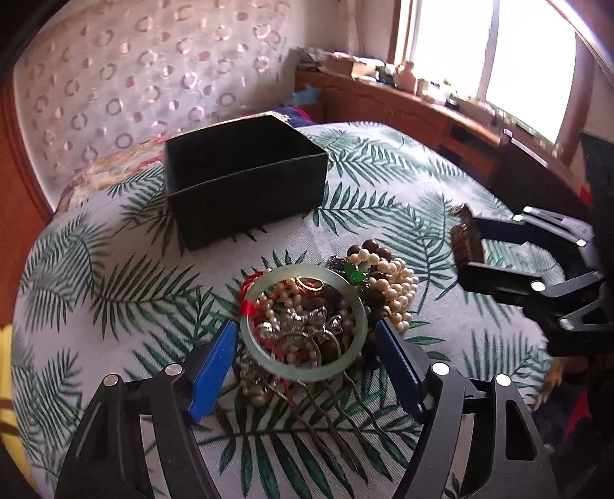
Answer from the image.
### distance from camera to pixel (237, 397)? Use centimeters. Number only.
11.2

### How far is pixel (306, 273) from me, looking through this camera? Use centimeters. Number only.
13.9

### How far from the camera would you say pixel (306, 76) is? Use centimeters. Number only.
157.6

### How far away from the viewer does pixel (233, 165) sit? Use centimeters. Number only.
24.5

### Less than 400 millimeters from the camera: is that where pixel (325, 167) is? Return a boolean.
true

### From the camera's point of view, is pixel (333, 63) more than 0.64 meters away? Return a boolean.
true

